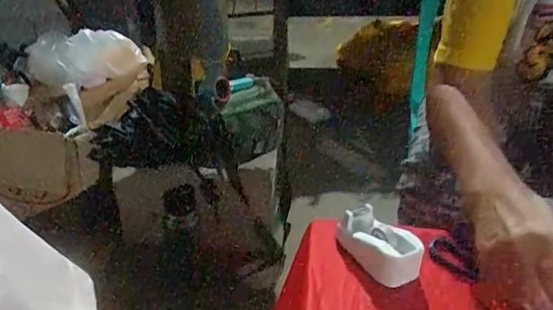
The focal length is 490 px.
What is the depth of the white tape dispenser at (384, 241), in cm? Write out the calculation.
Edge pixels: (338, 222), (419, 275)
True size ~ 11.0 cm
Size in the image = sqrt((419 - 338)**2 + (275 - 222)**2) = 97 px
Depth = focal length * true size / size in the image = 490 * 11.0 / 97 = 55.6 cm
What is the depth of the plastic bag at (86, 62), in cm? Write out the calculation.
Edge pixels: (27, 58), (146, 58)
True size ~ 33.4 cm
Size in the image = 146 - 27 = 119 px
Depth = focal length * true size / size in the image = 490 * 33.4 / 119 = 137.5 cm
